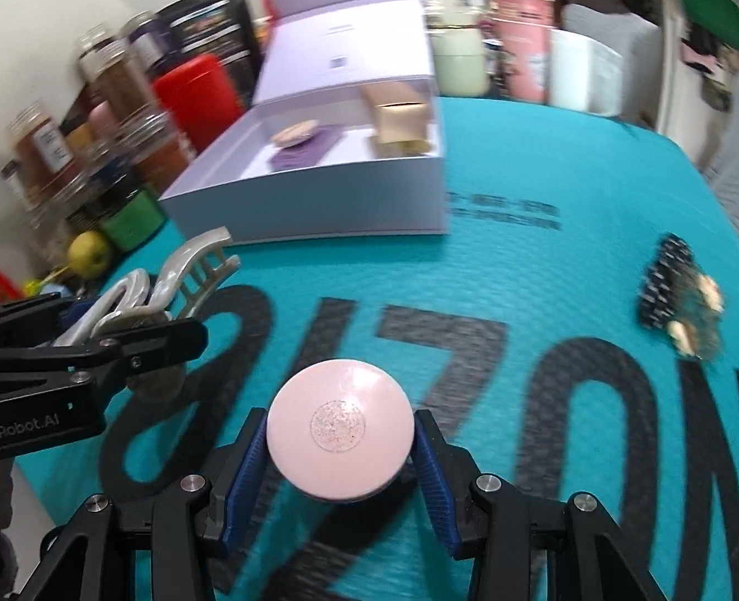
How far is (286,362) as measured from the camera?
0.181 meters

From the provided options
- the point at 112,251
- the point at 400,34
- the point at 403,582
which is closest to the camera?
the point at 403,582

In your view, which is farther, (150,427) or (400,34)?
(400,34)

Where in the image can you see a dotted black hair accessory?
(675, 292)

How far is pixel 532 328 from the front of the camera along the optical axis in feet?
0.557

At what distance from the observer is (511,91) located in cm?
40.8

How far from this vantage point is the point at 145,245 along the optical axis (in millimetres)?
306

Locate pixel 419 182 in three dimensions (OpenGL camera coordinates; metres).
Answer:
(0.032, 0.074, -0.203)

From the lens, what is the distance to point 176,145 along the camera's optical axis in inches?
12.49

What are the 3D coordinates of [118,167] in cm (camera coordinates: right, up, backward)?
(-30.3, 17.3, -31.3)

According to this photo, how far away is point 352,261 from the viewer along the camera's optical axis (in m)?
0.225

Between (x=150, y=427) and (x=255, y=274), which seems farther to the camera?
(x=255, y=274)

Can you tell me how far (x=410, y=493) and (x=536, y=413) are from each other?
0.225ft

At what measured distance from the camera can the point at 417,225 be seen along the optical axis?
0.227m

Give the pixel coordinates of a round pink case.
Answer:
[340, 436]

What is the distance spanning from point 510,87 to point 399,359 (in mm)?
464

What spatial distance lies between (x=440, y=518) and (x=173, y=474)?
14.6cm

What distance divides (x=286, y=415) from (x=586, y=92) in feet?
1.685

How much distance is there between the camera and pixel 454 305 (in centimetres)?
18.8
